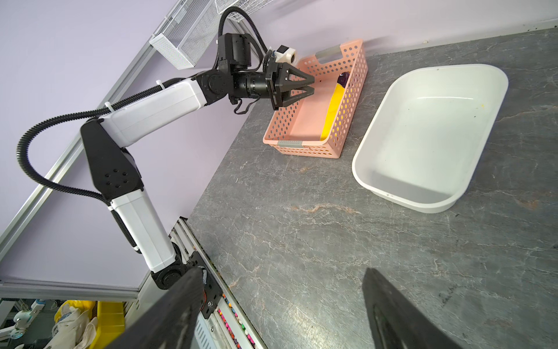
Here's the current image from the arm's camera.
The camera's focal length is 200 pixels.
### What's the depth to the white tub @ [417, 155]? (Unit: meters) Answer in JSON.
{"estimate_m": 0.367}

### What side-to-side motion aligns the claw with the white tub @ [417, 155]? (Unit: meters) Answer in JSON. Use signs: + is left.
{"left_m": -0.258}

